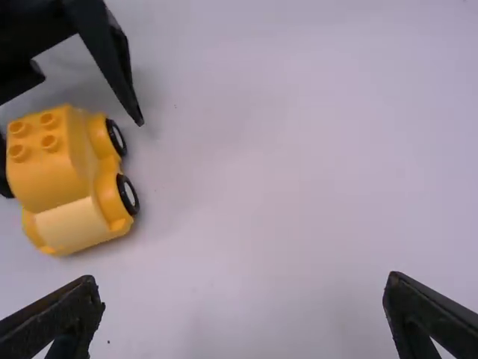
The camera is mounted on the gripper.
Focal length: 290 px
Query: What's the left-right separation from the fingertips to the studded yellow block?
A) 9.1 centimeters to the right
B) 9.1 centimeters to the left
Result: B)
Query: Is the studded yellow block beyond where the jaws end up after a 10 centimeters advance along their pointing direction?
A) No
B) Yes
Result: A)
